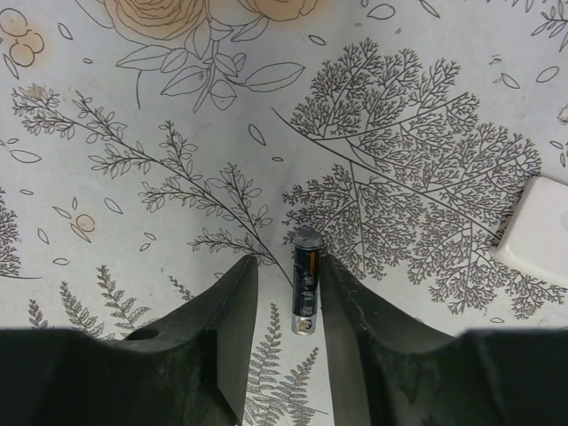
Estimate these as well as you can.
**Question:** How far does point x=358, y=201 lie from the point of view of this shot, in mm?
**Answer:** 143

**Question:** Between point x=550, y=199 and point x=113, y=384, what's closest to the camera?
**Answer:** point x=113, y=384

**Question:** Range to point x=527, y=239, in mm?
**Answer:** 138

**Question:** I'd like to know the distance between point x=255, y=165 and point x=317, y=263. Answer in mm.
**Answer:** 44

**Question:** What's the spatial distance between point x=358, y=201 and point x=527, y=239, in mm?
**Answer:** 63

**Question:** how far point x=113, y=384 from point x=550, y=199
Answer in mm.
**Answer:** 151

